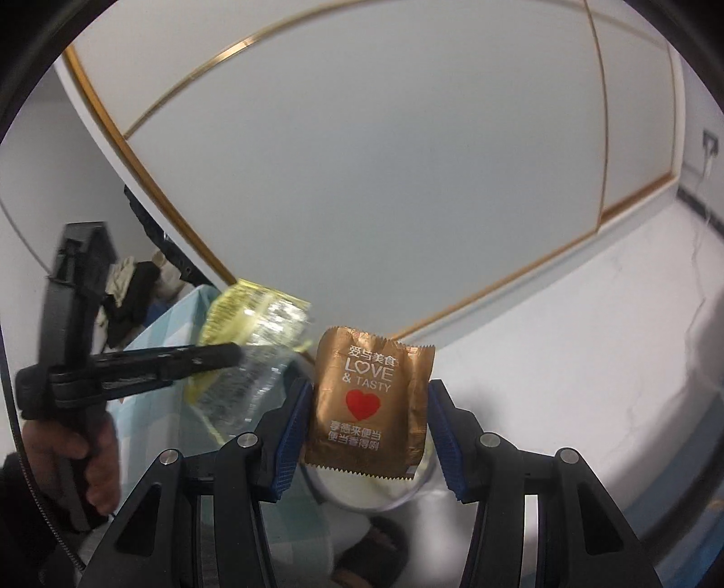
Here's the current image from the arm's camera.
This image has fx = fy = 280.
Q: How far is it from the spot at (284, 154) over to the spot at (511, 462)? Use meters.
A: 0.338 meters
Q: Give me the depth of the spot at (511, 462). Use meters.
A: 0.062 meters
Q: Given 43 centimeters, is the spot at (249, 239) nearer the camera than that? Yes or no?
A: yes
